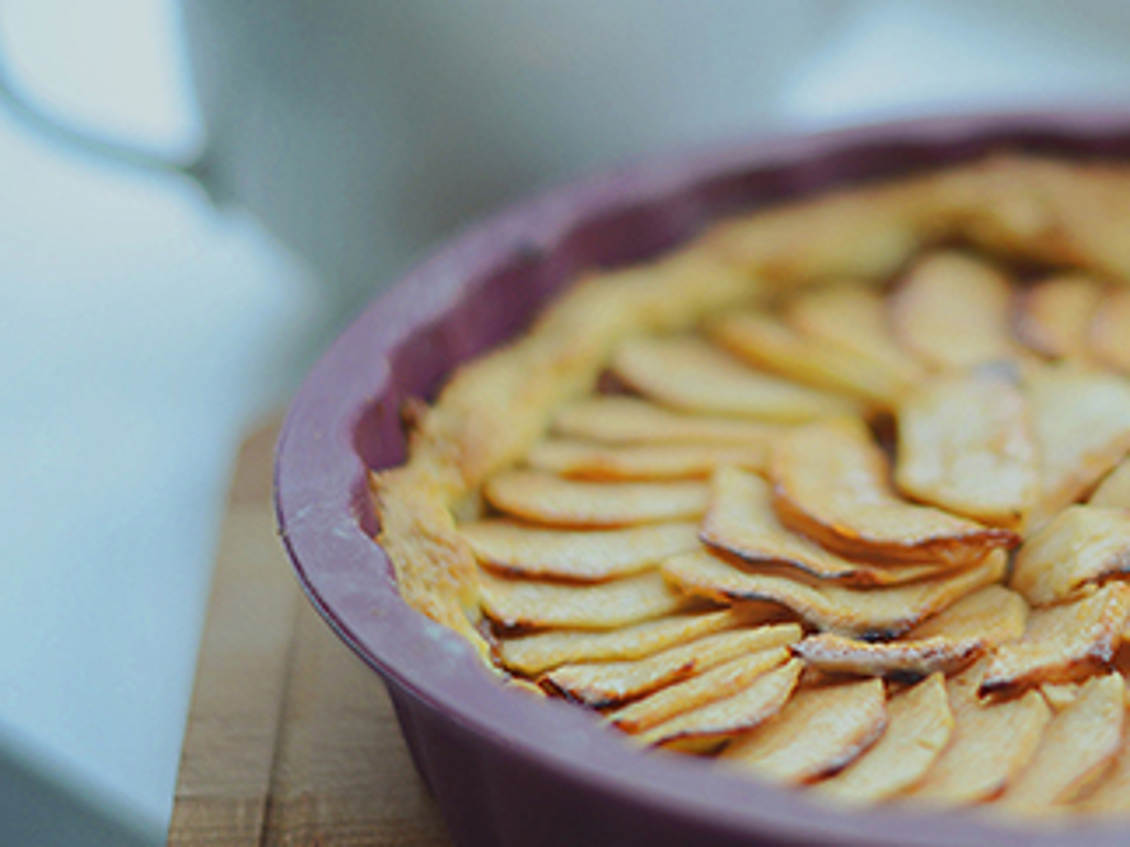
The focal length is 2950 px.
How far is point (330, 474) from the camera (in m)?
0.53
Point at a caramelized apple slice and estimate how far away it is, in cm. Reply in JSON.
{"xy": [830, 596], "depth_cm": 53.8}
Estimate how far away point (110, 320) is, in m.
0.71
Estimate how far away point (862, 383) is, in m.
0.60
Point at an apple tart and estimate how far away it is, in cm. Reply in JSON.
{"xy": [1079, 495], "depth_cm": 56.5}
